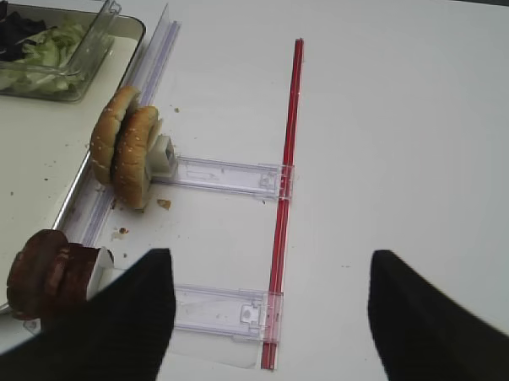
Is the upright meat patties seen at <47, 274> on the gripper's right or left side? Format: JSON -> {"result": "left"}
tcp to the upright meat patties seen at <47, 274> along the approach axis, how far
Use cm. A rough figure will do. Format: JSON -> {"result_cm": 13}
